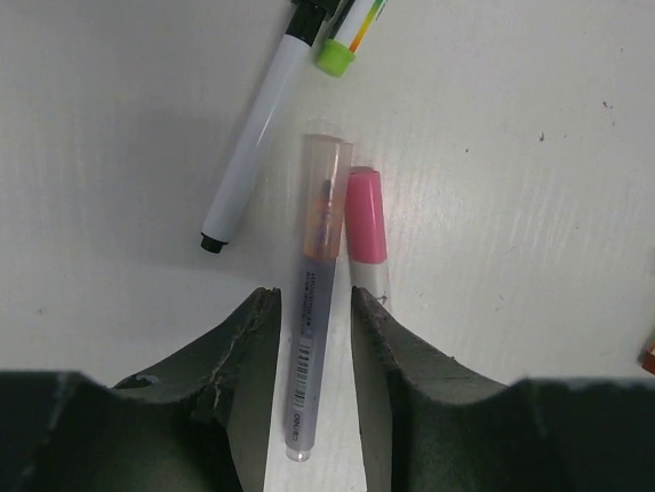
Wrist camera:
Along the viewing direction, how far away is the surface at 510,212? 17.0 cm.
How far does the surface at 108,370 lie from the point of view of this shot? 15.5 cm.
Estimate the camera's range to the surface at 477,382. 7.4 cm.
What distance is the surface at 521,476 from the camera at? 3.2 cm.
